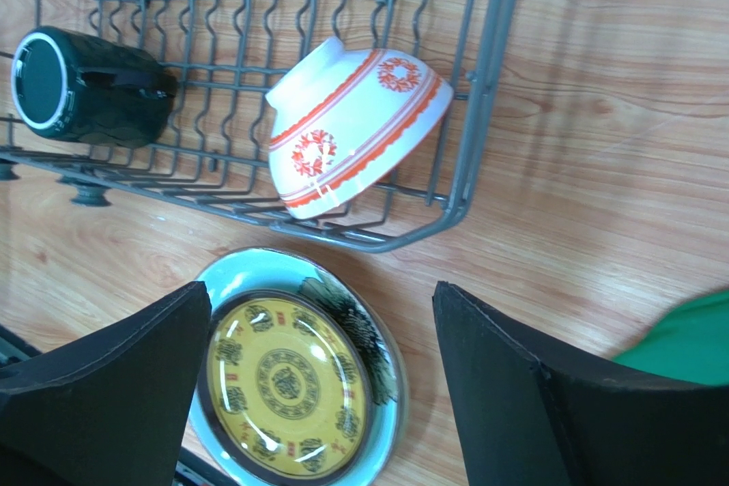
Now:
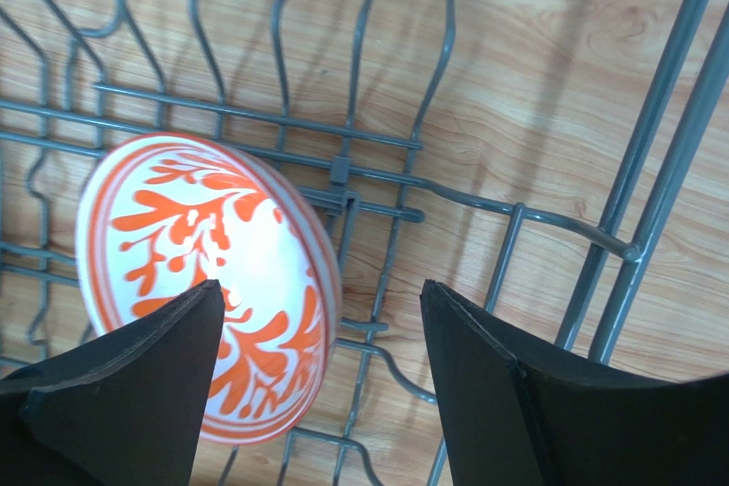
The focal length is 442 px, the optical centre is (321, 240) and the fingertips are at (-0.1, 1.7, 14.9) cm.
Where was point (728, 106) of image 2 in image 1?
out of view
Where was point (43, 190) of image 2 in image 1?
[215, 30]
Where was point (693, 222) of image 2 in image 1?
out of view
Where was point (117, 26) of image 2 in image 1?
out of view
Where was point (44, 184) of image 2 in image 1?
[214, 27]
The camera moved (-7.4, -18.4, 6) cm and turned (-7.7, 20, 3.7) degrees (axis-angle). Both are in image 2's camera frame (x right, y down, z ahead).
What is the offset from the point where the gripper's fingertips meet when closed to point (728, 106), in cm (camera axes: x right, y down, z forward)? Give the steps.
Same point in image 1: out of view, so can't triangulate
Depth ≈ 17.8 cm
Right of the camera ≈ 16.6 cm
Down from the camera ≈ -5.5 cm
From the fingertips = (right, down, depth) - fingertips = (16.6, -5.5, 17.8) - (-0.1, 1.7, 14.9) = (16.7, -7.2, 2.9) cm
Between the fingers? no
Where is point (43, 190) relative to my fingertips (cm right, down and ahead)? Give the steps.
Same point in image 1: (215, 30)
Lens distortion: small
Without the rotation = (215, 30) rotated by (7.7, -20, -3.7) degrees = (-12, -82)
Shift in y = -82 - 190 = -272 px
Pixels from centre = -82 - 240 = -322 px
Depth = (focal length * move down - pixels from centre * move ahead) / shift = (442 * (-18.4) - (-322) * 6) / (-272) = (-8132.8 - (-1932)) / (-272) = -6200.8 / (-272) = 22.8 cm
Right of the camera ≈ -14.6 cm
Down from the camera ≈ -2.6 cm
From the fingertips = (right, down, depth) - fingertips = (-14.6, -2.6, 22.8) - (-0.1, 1.7, 14.9) = (-14.5, -4.3, 7.9) cm
Between the fingers? no
